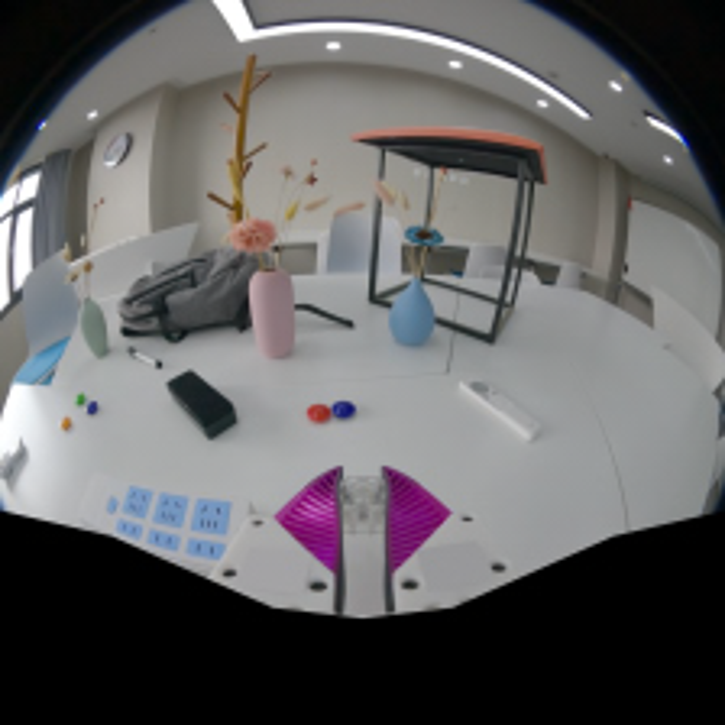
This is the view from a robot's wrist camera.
Order the surface at (169, 309) and the surface at (273, 402) by distance to the camera: which is closest?
The surface at (273, 402).
Tell me if the surface at (127, 351) is nearer to the camera than 21 cm. (Y/N)
N.
Compute the norm of the vector from the surface at (551, 428) to the surface at (396, 231).
139.5 cm.
closest to cam between the surface at (396, 231) and the surface at (176, 195)?
The surface at (396, 231).
How far away from the viewer does the surface at (144, 305) sit?
49.9 cm.
